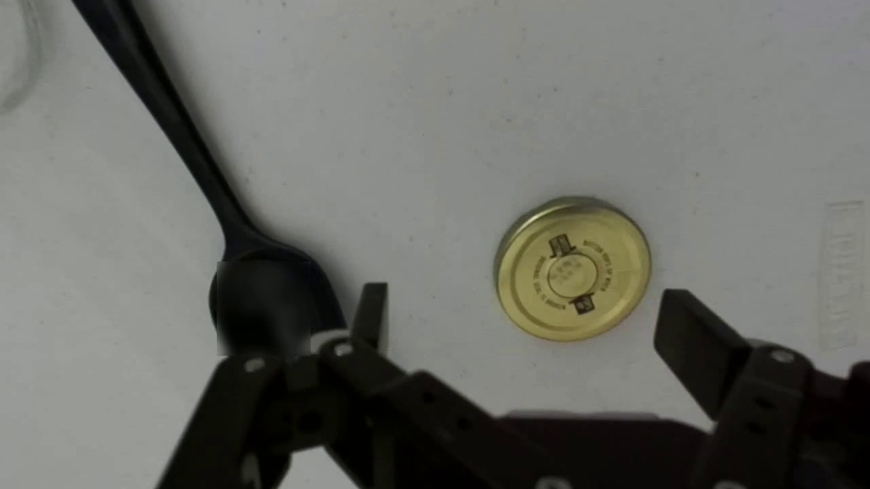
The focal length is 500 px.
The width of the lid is 0.07 metres.
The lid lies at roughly 0.22 metres from the camera.
